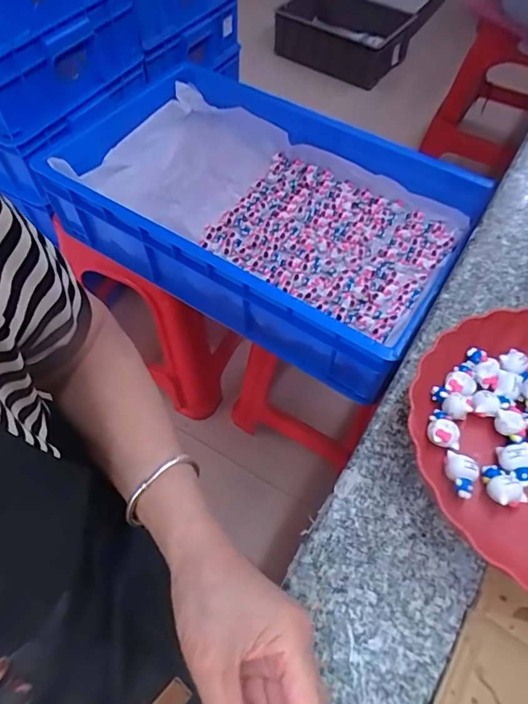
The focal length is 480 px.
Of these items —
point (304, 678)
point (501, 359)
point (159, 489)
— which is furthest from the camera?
point (501, 359)

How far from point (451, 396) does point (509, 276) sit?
19.2 cm

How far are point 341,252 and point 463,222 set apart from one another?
20.6cm

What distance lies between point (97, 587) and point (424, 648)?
0.250m

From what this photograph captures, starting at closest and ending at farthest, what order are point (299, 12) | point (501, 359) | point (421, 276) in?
point (501, 359), point (421, 276), point (299, 12)

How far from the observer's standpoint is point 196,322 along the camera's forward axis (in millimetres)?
1036

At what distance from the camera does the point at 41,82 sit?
911mm

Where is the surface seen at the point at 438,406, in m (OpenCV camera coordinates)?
(0.149, 0.046, 0.411)

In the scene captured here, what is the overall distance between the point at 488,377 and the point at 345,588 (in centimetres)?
21.7

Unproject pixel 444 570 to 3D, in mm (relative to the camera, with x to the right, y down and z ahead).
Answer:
(134, 162, 356)

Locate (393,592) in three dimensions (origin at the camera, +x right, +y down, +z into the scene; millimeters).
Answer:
(93, 174, 347)

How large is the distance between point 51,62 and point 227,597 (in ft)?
3.310

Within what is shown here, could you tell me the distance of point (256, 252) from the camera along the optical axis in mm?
807

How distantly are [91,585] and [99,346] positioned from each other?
193 mm

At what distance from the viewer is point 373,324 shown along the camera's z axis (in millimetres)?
718

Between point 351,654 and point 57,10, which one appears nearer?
point 351,654

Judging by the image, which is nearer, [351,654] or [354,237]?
[351,654]

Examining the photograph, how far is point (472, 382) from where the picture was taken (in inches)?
16.52

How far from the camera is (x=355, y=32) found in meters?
2.341

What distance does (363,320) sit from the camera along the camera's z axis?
2.362ft

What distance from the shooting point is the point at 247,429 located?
3.823 ft

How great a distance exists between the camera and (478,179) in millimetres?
757
